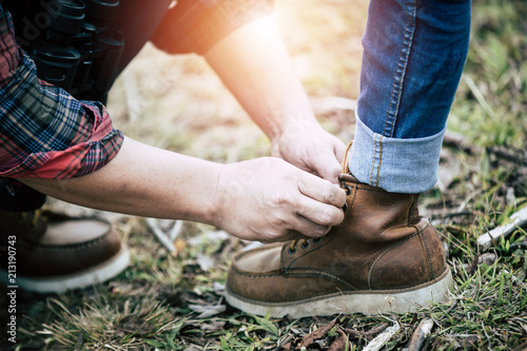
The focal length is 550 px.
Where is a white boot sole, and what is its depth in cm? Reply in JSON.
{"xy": [351, 301], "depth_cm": 75.6}
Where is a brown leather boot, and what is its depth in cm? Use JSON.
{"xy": [348, 262], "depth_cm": 74.5}
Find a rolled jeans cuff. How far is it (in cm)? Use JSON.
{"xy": [394, 160], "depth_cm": 66.1}
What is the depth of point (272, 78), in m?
0.923
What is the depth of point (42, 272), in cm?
94.7
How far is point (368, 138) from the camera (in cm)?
66.8
